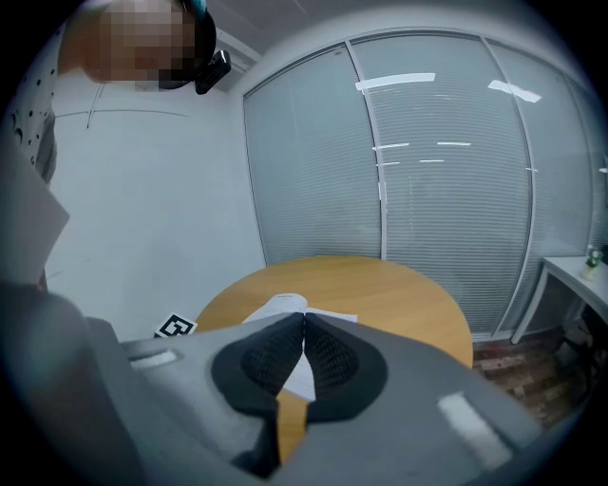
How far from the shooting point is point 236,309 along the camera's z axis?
50.3cm

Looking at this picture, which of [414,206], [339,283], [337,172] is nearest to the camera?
[339,283]

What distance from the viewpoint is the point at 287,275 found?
0.765 metres

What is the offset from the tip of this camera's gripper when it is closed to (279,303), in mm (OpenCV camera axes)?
(-79, 150, 354)

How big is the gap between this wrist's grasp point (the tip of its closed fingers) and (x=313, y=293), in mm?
490

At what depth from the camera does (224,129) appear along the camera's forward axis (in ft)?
3.574

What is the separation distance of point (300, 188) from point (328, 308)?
868 mm

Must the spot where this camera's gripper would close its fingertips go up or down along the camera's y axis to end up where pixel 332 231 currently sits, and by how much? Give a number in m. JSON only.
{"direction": "up", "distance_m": 0.143}

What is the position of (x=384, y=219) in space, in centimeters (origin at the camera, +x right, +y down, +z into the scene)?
(48.9, -14.8, 81.1)

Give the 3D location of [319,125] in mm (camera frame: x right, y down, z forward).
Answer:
(101, -825, 829)

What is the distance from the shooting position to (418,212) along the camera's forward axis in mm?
704

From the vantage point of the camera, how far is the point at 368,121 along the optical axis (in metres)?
0.682

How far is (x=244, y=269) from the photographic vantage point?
54.27 inches

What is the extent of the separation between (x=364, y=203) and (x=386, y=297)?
59.9 centimetres

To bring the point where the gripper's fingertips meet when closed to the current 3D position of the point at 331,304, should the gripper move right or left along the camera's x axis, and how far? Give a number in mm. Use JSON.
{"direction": "right", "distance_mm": 101}

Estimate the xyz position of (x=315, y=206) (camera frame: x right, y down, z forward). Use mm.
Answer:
(78, -272, 1020)

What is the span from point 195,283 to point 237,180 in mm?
1029

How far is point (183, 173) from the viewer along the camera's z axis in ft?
3.019

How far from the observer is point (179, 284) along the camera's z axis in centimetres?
90.1

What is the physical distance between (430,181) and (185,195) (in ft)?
5.714

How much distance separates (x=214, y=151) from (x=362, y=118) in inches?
50.05

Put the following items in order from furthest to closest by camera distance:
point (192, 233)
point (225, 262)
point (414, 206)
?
point (225, 262) → point (192, 233) → point (414, 206)

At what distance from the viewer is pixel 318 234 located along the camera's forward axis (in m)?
1.070

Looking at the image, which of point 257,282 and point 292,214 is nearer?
point 257,282

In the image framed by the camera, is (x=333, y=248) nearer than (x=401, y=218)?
No

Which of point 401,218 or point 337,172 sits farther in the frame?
point 337,172

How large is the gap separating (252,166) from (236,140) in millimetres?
375
